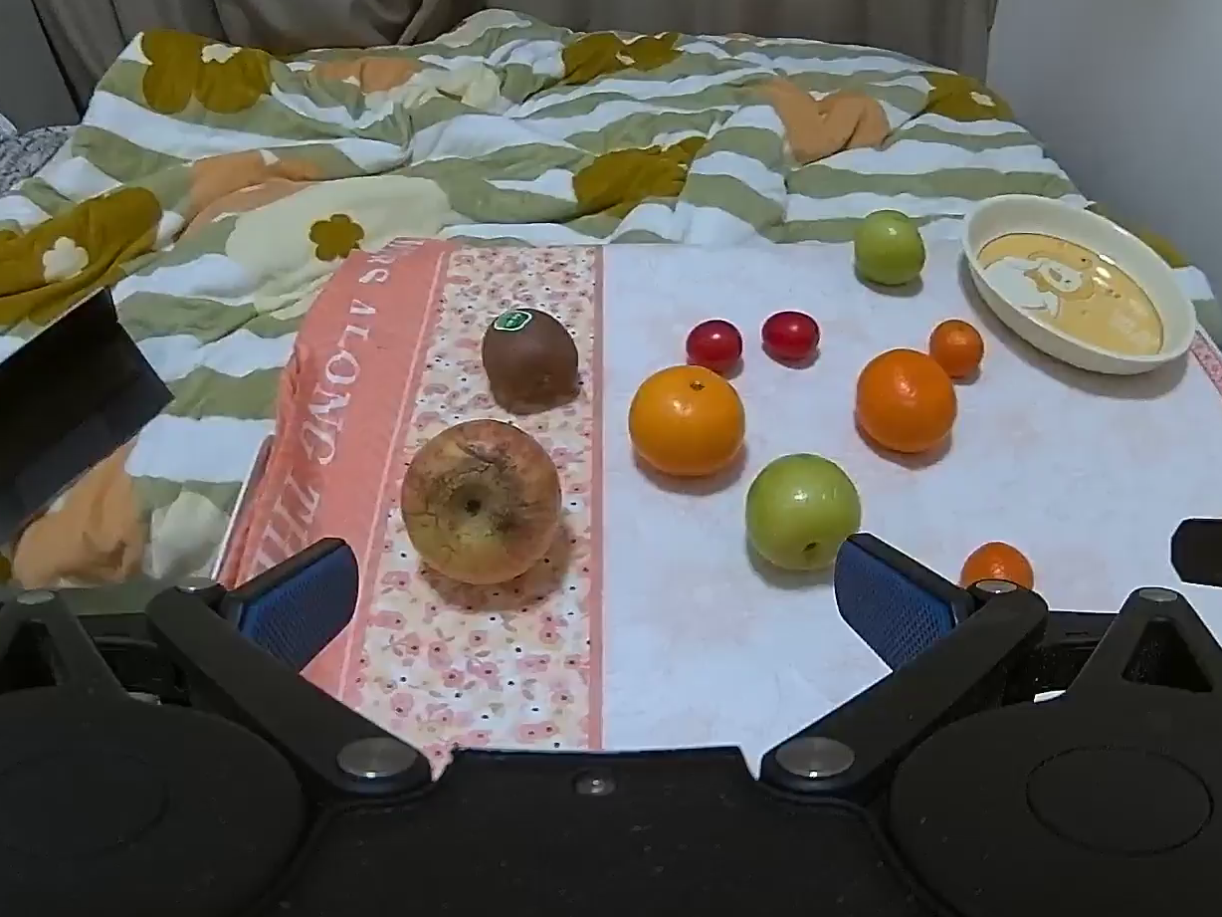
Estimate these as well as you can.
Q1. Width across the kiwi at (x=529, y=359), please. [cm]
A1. Looks like 5.3 centimeters.

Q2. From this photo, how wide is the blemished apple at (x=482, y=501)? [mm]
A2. My estimate is 70 millimeters.

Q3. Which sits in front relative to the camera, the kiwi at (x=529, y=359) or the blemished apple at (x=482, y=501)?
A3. The blemished apple, it seems.

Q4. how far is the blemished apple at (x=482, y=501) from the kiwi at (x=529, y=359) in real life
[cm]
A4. Just about 11.6 centimeters.

